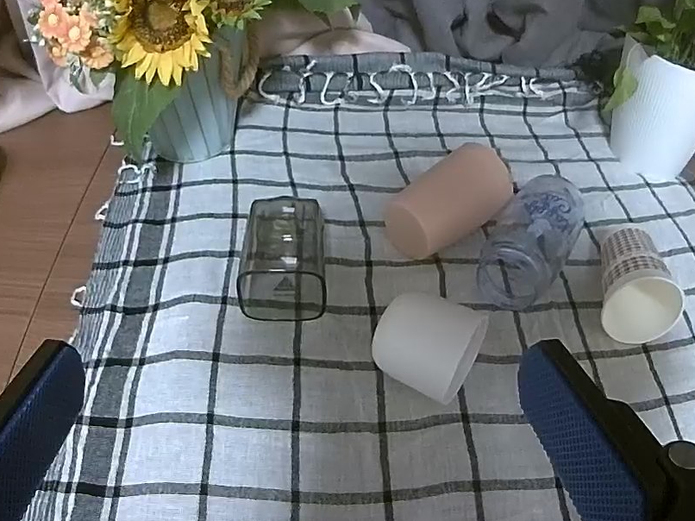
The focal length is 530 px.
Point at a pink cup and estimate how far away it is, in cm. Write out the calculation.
Pixel: (447, 199)
Opposite edges: (391, 245), (503, 161)
Apparent size = sqrt((503 - 391)^2 + (245 - 161)^2) = 140 px
Actual size: about 12.8 cm
Depth = focal length * actual size / apparent size = 530 * 12.8 / 140 = 48.5 cm
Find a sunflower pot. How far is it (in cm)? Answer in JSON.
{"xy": [185, 117], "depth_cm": 53.7}
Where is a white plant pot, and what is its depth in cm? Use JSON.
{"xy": [665, 113], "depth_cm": 48.1}
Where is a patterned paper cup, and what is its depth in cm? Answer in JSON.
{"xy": [639, 287], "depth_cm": 34.5}
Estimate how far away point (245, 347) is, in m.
0.393
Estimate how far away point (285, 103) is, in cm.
66.8
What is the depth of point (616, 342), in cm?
37.4
